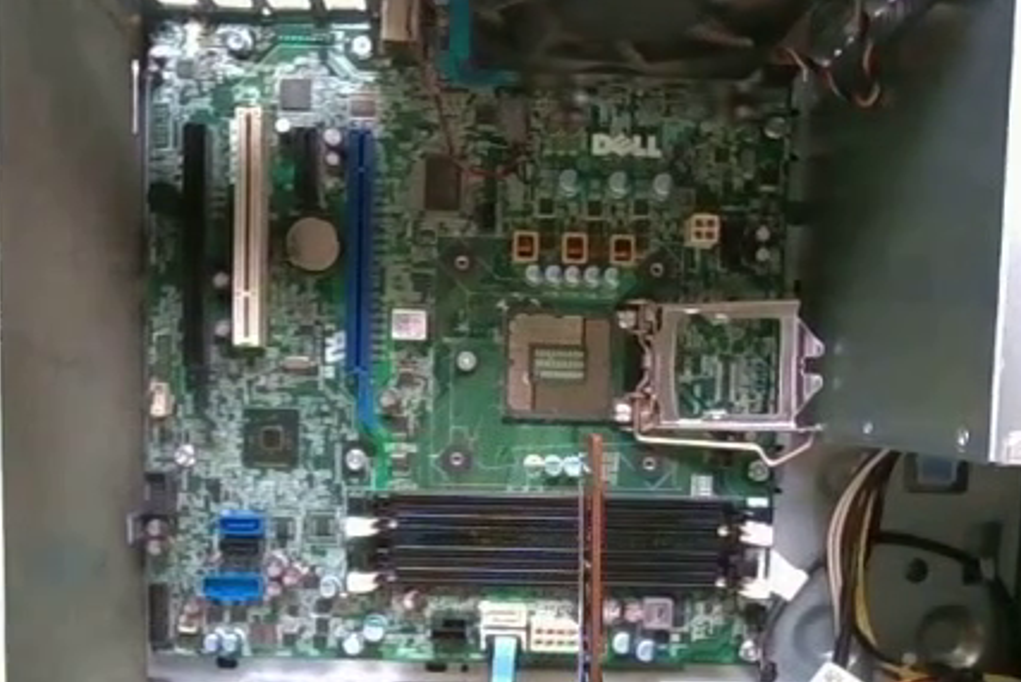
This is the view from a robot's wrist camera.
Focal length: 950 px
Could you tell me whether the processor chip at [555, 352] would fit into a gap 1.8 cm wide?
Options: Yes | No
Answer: No
